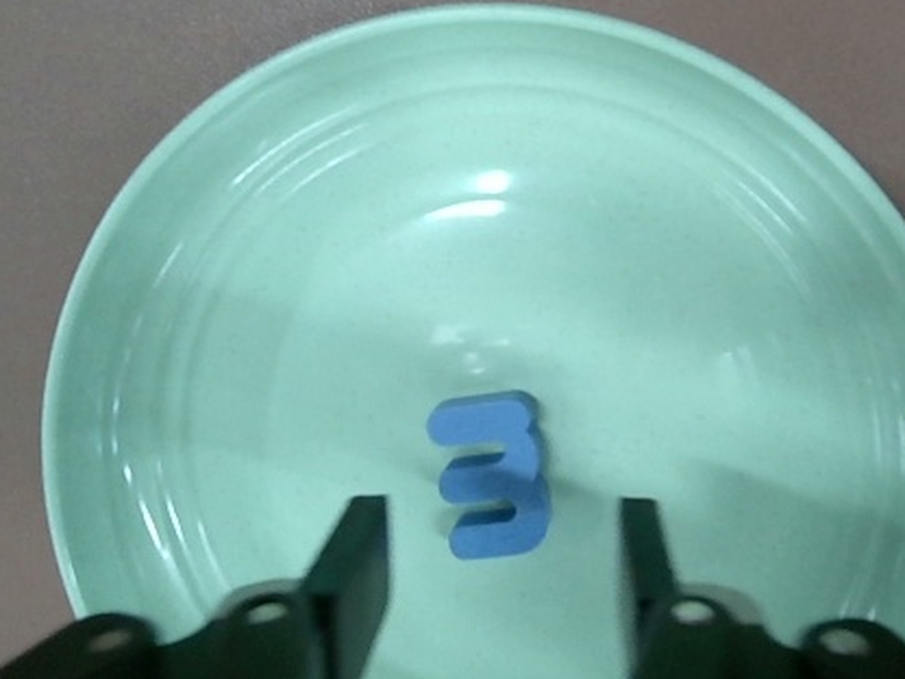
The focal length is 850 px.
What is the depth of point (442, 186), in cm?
19.0
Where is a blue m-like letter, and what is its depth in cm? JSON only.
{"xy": [494, 479], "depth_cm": 19.1}
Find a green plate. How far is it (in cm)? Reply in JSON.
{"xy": [177, 268], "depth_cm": 19.0}
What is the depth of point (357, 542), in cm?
14.0
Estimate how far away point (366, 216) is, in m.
0.192
